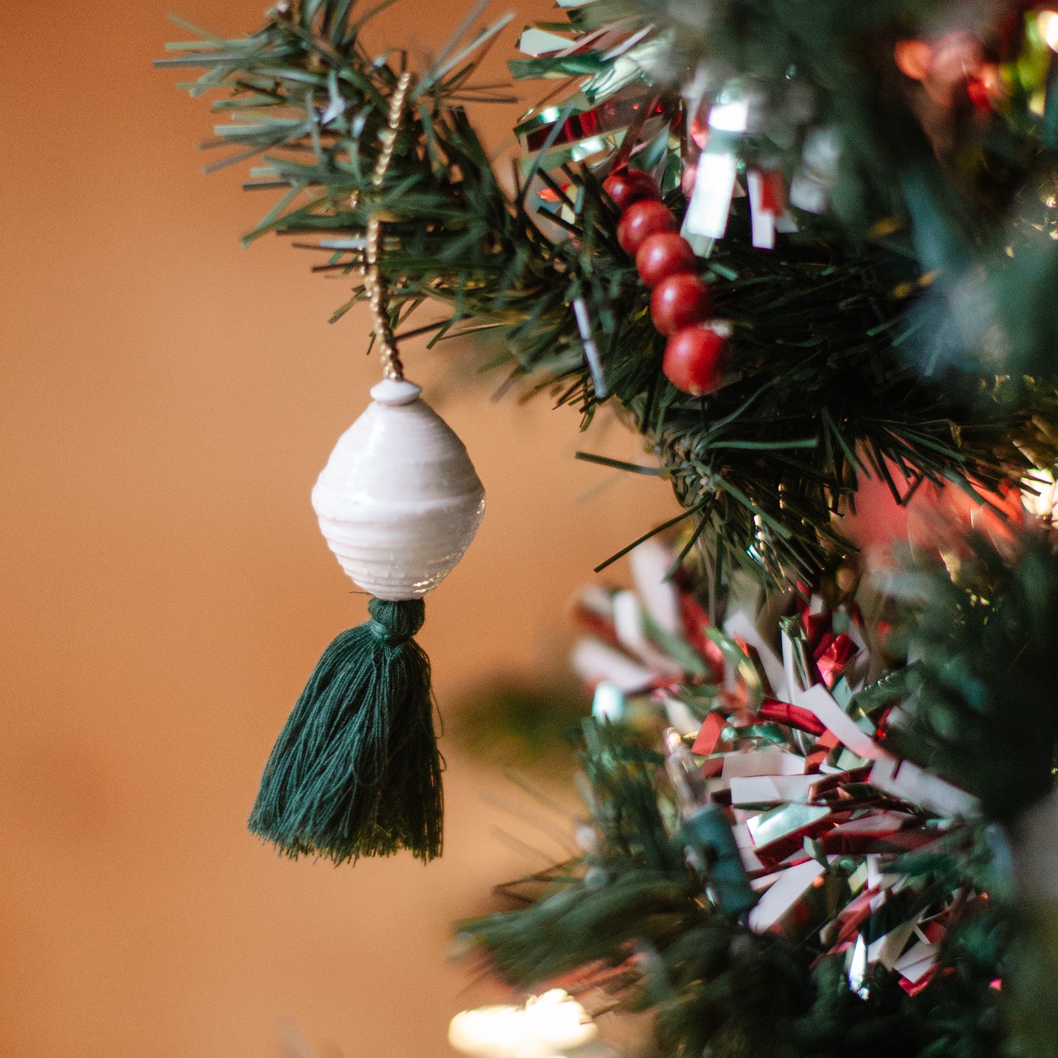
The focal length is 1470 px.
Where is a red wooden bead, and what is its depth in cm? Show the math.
Location: (694, 360)
Endpoints: (689, 393), (701, 324)
Apparent size = sqrt((701 - 689)^2 + (393 - 324)^2) = 70 px
Actual size ≈ 1.2 cm
Distance = focal length * actual size / apparent size = 1470 * 1.2 / 70 = 25.2 cm
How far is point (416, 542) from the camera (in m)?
0.304
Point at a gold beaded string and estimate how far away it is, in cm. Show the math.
Location: (375, 236)
Endpoints: (383, 375), (402, 73)
Apparent size = sqrt((402 - 383)^2 + (375 - 73)^2) = 303 px
Actual size ≈ 5.8 cm
Distance = focal length * actual size / apparent size = 1470 * 5.8 / 303 = 28.1 cm
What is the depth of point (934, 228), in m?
0.213
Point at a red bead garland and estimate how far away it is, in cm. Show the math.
Location: (669, 285)
Endpoints: (627, 172), (711, 391)
Apparent size = sqrt((711 - 627)^2 + (391 - 172)^2) = 235 px
Actual size ≈ 4.1 cm
Distance = focal length * actual size / apparent size = 1470 * 4.1 / 235 = 25.6 cm
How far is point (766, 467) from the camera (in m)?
0.290
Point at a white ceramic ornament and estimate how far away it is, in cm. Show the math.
Location: (399, 495)
Endpoints: (397, 599), (399, 381)
Apparent size = sqrt((399 - 397)^2 + (599 - 381)^2) = 218 px
Actual size ≈ 4.5 cm
Distance = focal length * actual size / apparent size = 1470 * 4.5 / 218 = 30.3 cm
